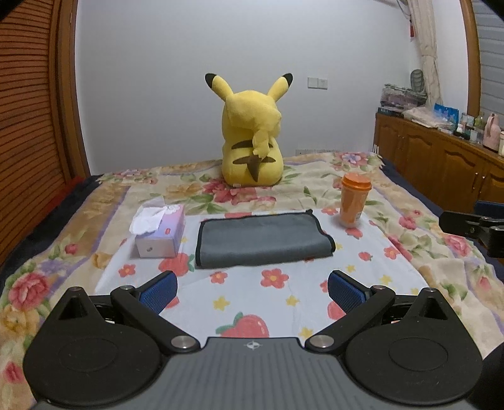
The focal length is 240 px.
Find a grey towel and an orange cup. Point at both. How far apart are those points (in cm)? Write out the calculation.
Grey towel: at (263, 240), depth ≈ 52.7 cm
Orange cup: at (354, 200), depth ≈ 55.3 cm
Offset across the image ≈ 25.0 cm
Depth offset = 55.3 - 52.7 = 2.6 cm
Total distance = √(offset across the image² + depth offset²) = √(25.0² + 2.6²) = 25.1 cm
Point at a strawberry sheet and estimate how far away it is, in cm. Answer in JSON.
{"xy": [252, 303], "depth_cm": 39.0}
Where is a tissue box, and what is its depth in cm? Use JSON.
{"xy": [159, 232], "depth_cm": 47.4}
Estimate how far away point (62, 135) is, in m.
0.666
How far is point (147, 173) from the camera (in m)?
0.982
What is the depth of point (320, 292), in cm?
40.8
